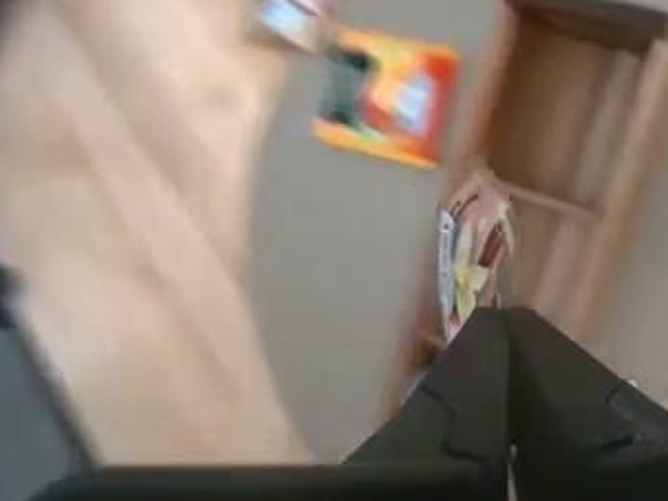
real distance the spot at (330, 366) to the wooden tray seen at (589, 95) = 21.3 centimetres
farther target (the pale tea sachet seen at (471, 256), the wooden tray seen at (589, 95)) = the wooden tray
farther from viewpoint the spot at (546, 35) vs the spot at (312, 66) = the spot at (312, 66)
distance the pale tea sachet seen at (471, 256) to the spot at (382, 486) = 9.3 centimetres
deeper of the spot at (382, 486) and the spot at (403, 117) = the spot at (403, 117)
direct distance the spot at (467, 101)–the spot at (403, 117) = 3.7 centimetres
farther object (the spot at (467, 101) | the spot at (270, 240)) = the spot at (270, 240)
